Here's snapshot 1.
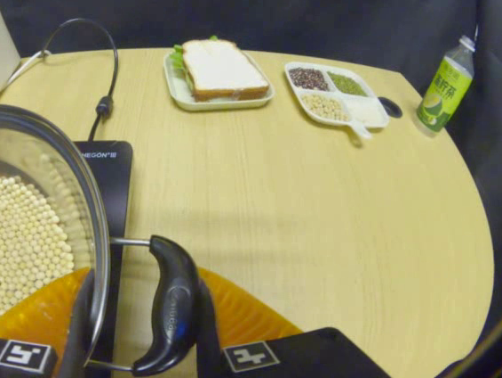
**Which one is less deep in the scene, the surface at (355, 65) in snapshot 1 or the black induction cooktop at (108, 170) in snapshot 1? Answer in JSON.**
{"result": "black induction cooktop at (108, 170) in snapshot 1"}

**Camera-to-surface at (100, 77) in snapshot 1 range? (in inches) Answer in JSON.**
{"result_in": 14.9}

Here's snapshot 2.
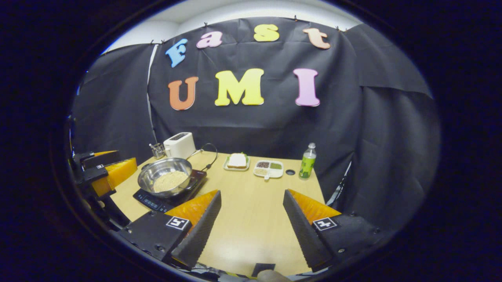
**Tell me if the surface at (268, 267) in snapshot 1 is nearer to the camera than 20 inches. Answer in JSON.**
{"result": true}

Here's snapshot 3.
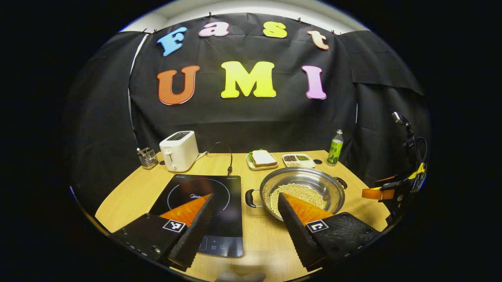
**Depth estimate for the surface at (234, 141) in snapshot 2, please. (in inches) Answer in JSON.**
{"result_in": 38.1}

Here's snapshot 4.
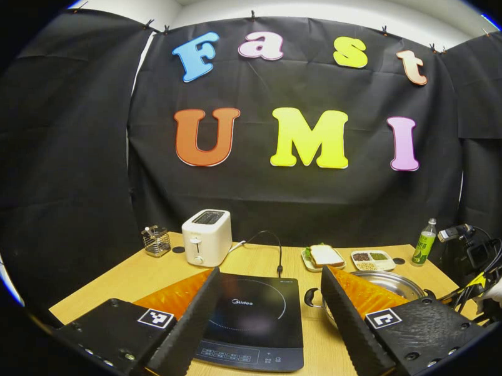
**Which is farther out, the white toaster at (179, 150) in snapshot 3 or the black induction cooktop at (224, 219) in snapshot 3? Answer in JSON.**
{"result": "white toaster"}

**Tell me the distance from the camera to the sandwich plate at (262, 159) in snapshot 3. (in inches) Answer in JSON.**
{"result_in": 22.4}

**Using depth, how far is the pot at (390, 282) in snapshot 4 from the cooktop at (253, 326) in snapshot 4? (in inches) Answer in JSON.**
{"result_in": 14.4}

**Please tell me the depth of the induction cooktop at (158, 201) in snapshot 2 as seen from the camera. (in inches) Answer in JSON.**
{"result_in": 13.3}

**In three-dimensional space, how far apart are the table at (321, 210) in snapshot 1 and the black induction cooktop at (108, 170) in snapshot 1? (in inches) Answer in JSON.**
{"result_in": 9.0}

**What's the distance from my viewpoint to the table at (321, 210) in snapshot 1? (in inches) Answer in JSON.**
{"result_in": 12.6}

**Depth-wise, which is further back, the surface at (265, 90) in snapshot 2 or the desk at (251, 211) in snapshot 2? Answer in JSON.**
{"result": "surface at (265, 90) in snapshot 2"}

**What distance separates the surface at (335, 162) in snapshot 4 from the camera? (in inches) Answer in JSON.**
{"result_in": 31.4}

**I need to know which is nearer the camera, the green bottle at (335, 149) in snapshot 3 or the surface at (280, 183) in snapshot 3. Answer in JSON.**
{"result": "surface at (280, 183) in snapshot 3"}

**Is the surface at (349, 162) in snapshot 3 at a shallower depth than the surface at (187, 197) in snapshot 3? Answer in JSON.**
{"result": false}

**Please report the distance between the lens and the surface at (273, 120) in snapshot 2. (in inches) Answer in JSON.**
{"result_in": 33.7}

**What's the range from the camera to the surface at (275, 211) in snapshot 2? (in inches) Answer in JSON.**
{"result_in": 16.2}

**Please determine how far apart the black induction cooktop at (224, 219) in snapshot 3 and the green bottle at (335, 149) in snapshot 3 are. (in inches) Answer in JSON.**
{"result_in": 21.2}

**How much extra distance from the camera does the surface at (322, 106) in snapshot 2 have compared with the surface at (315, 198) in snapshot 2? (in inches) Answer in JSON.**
{"result_in": 11.0}

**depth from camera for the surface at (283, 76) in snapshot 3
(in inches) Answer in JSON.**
{"result_in": 27.4}

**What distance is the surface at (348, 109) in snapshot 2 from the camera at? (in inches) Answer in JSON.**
{"result_in": 26.3}

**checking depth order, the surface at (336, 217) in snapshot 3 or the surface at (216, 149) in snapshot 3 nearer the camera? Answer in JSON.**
{"result": "surface at (336, 217) in snapshot 3"}

